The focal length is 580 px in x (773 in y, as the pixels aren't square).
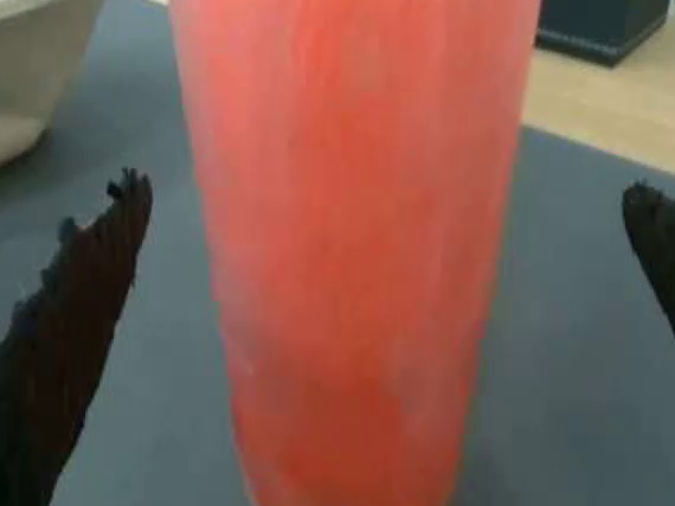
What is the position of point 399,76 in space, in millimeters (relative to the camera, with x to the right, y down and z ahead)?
(8, -18, 76)

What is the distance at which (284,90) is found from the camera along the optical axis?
7.7cm

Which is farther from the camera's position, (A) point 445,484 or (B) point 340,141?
(A) point 445,484

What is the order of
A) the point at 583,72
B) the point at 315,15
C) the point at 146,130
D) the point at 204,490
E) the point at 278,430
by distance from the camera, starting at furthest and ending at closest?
the point at 583,72 → the point at 146,130 → the point at 204,490 → the point at 278,430 → the point at 315,15

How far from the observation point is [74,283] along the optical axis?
9.2cm

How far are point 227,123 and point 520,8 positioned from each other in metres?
0.04

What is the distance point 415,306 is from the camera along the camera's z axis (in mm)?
95

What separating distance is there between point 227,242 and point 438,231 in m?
0.04

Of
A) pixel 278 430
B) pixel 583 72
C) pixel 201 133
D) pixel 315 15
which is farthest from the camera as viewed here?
pixel 583 72

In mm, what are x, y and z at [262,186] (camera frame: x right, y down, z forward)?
(-11, -8, 86)

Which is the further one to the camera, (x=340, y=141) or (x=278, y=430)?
(x=278, y=430)

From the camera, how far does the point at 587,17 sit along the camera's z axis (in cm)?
36.0

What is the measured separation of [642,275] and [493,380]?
0.07m

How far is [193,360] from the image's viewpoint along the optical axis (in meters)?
0.17

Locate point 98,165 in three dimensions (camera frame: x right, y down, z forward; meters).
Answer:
(-0.109, -0.030, 0.261)

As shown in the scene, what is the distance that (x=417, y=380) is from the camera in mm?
104

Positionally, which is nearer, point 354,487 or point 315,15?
point 315,15

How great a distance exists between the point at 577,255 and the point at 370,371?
0.452 feet

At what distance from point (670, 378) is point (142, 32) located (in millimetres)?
362

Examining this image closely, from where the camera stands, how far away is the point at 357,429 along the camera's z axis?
0.349 feet

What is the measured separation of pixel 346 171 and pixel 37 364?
0.05m

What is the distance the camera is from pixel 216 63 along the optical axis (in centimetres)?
8.2

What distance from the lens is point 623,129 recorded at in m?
0.29
